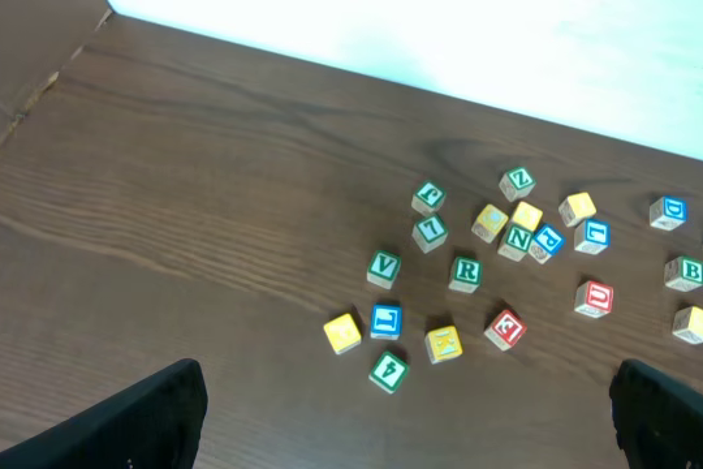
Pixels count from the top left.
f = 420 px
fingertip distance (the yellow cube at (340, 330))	36 centimeters
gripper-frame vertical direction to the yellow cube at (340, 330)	down
